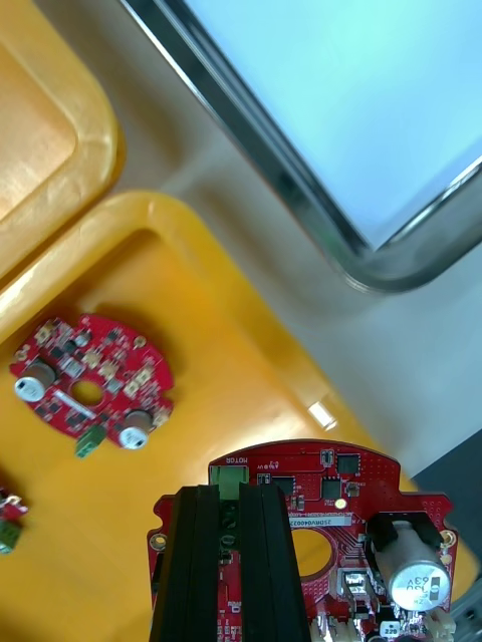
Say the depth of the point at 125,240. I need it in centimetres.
It's about 15.1 cm away.
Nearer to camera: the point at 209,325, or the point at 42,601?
Closer: the point at 209,325
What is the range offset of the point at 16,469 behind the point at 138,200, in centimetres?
Roughly 10.9 cm.
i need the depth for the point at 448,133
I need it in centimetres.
It's 20.9 cm away.
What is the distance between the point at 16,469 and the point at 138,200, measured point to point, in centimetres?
~20.9 cm
